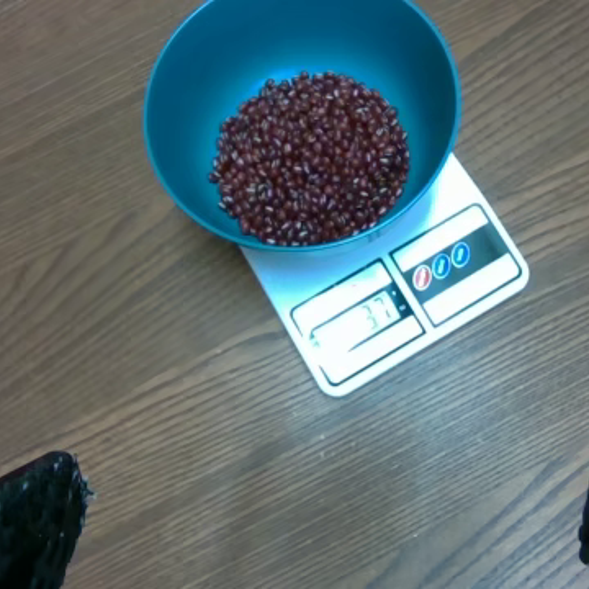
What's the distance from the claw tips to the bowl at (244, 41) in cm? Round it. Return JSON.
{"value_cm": 30}
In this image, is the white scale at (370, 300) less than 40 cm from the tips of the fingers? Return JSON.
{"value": true}
